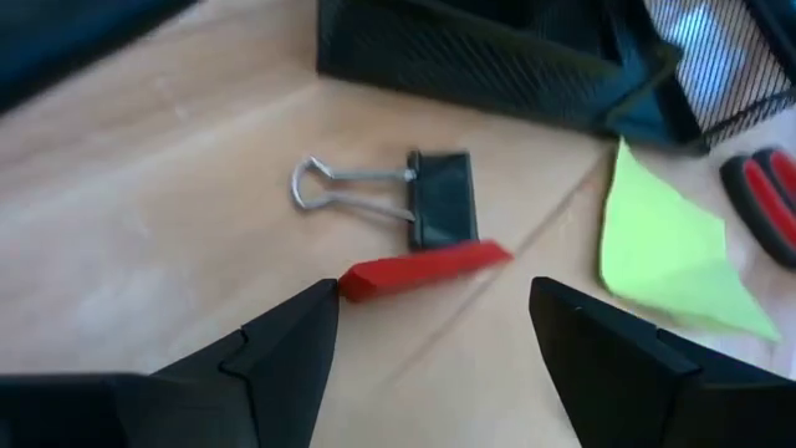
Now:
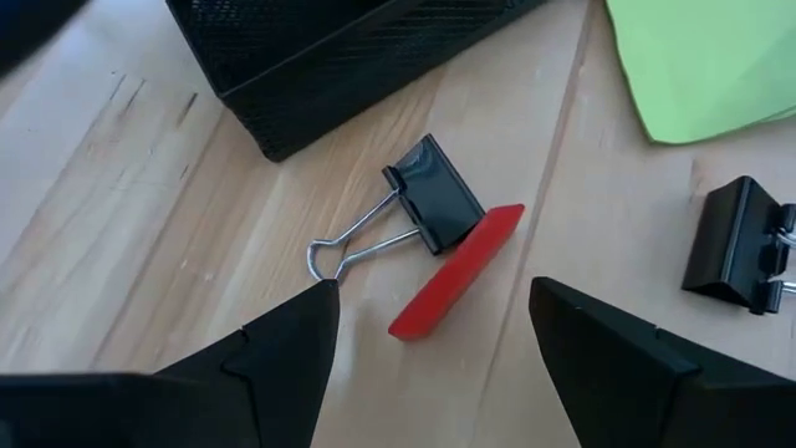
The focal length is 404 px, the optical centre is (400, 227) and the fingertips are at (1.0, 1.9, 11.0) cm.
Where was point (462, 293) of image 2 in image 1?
[414, 288]
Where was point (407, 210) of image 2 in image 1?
[411, 197]
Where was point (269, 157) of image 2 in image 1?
[319, 62]
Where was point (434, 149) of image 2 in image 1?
[464, 169]
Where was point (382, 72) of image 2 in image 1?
[458, 77]
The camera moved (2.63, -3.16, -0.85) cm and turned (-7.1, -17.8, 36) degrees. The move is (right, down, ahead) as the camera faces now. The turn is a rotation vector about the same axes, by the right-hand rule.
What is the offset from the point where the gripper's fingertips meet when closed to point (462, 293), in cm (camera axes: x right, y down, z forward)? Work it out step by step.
In image 1: (414, 288)
Lens distortion: small
With the camera's turn undone = (414, 288) rotated by (7.1, 17.8, -36) degrees = (557, 182)
Shift in y = 182 − 293 = -111 px
Pixels from centre = 182 − 227 = -45 px
Depth = (focal length × move down − pixels from centre × move ahead) ÷ shift = (404 × (-3.16) − (-45) × (-0.85)) ÷ (-111) = (-1276.64 − 38.25) ÷ (-111) = -1314.89 ÷ (-111) = 11.8 cm
Right of the camera = (x − centre x) × depth ÷ focal length = (462 − 400) × 11.8 ÷ 404 = 1.8 cm
Down from the camera = (y − centre y) × depth ÷ focal length = (293 − 227) × 11.8 ÷ 404 = 1.9 cm
Offset = (right, down, depth) − fingertips = (1.8, 1.9, 11.8) − (1.0, 1.9, 11.0) = (0.8, 0.0, 0.8) cm
Would the fingertips close on that exact spot? maybe
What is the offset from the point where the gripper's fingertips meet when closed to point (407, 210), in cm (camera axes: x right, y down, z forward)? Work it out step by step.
In image 1: (411, 197)
Lens distortion: small
With the camera's turn undone = (411, 197) rotated by (7.1, 17.8, -36) degrees = (497, 105)
Shift in y = 105 − 210 = -105 px
Pixels from centre = 105 − 227 = -122 px
Depth = (focal length × move down − pixels from centre × move ahead) ÷ shift = (404 × (-3.16) − (-122) × (-0.85)) ÷ (-105) = (-1276.64 − 103.7) ÷ (-105) = -1380.34 ÷ (-105) = 13.1 cm
Right of the camera = (x − centre x) × depth ÷ focal length = (407 − 400) × 13.1 ÷ 404 = 0.2 cm
Down from the camera = (y − centre y) × depth ÷ focal length = (210 − 227) × 13.1 ÷ 404 = -0.6 cm
Offset = (right, down, depth) − fingertips = (0.2, -0.6, 13.1) − (1.0, 1.9, 11.0) = (-0.8, -2.5, 2.1) cm
Would the fingertips close on that exact spot? no
